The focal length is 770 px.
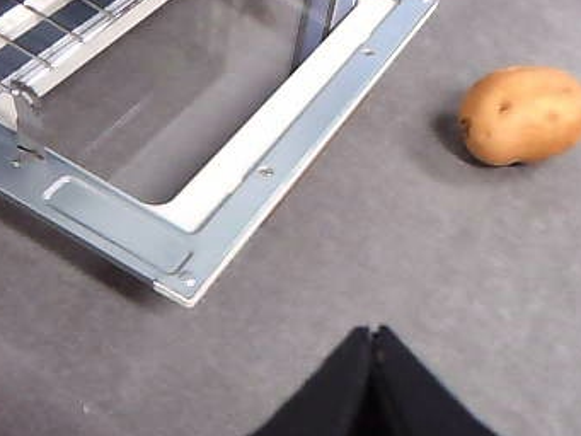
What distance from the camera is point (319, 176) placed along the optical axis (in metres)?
0.466

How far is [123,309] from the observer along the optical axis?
0.392 meters

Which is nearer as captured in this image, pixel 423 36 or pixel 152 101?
pixel 152 101

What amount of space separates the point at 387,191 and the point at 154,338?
0.549 feet

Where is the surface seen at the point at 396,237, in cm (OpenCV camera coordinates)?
(6.2, 1.2, 45.0)

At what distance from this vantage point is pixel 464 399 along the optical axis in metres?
0.399

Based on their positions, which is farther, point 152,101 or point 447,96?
point 447,96

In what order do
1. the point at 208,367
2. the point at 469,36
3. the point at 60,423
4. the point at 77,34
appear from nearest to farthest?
the point at 60,423 → the point at 208,367 → the point at 77,34 → the point at 469,36

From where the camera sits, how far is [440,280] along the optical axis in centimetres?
43.9

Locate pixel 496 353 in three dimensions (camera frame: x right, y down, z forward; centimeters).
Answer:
(11.3, 7.5, 41.8)

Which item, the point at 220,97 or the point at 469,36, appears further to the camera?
the point at 469,36

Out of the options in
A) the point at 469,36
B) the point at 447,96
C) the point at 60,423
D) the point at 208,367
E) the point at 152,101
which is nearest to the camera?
the point at 60,423

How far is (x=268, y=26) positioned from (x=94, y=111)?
0.464ft

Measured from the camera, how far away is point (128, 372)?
0.374 meters

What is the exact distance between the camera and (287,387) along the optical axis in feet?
1.260

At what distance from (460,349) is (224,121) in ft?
0.640

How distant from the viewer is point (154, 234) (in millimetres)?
364

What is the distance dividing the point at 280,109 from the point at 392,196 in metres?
0.091

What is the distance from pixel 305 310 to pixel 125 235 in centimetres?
10.4

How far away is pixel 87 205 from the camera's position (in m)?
0.368

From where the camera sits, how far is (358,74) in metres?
0.455

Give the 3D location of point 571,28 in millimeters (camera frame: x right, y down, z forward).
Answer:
(230, -156, 614)

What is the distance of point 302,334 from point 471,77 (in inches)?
9.93
